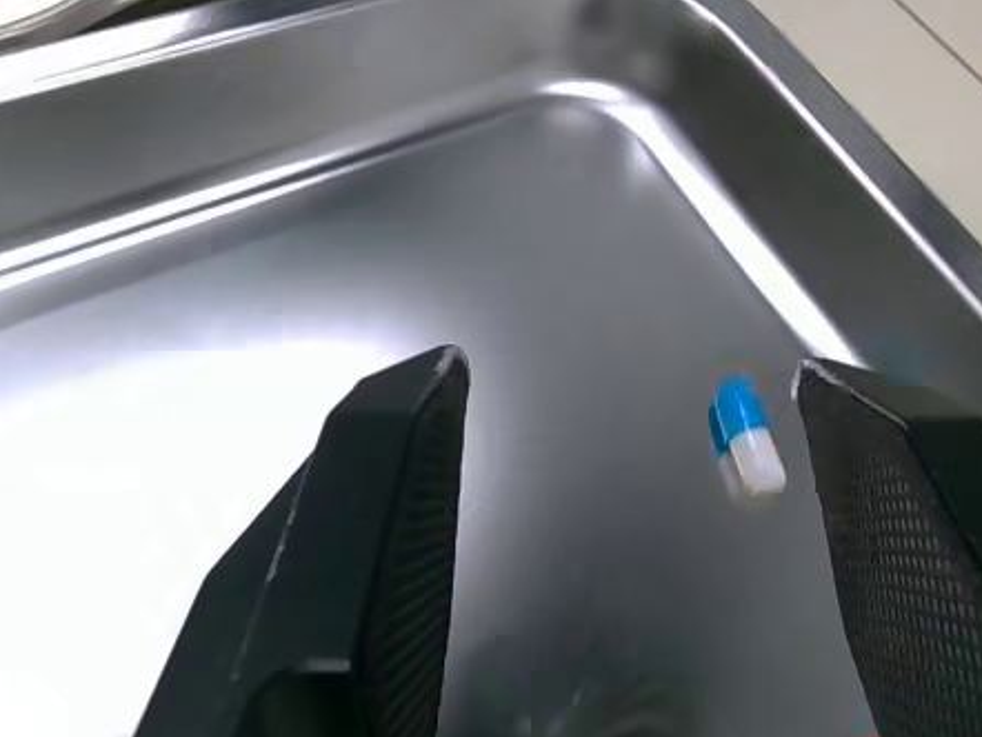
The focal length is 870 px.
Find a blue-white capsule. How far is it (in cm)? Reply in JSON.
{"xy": [752, 469], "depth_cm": 15.4}
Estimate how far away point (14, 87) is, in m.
0.147
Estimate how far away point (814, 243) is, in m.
0.170
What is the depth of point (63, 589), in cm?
12.8
